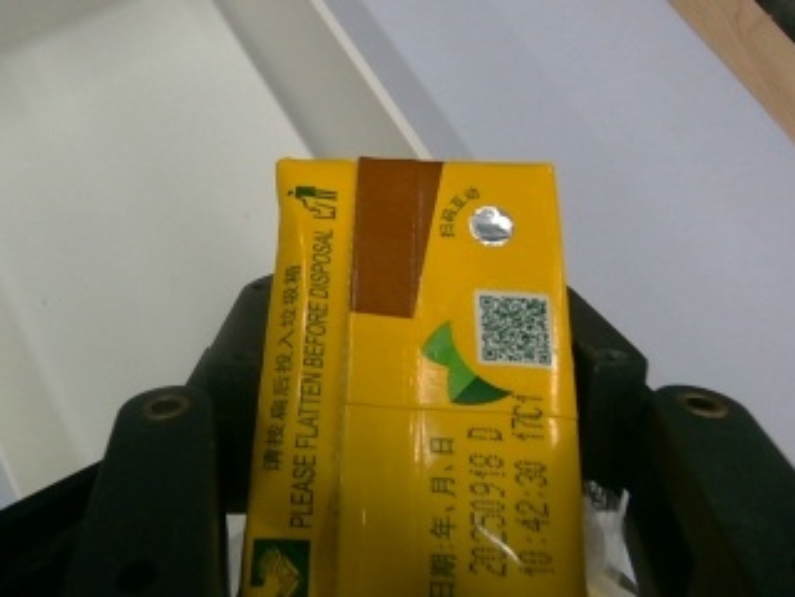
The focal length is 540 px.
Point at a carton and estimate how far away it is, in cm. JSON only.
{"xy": [418, 374], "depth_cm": 7.6}
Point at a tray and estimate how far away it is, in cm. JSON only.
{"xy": [257, 48], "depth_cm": 30.4}
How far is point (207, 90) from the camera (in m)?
0.298
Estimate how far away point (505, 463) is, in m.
0.072
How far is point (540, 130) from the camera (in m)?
0.300
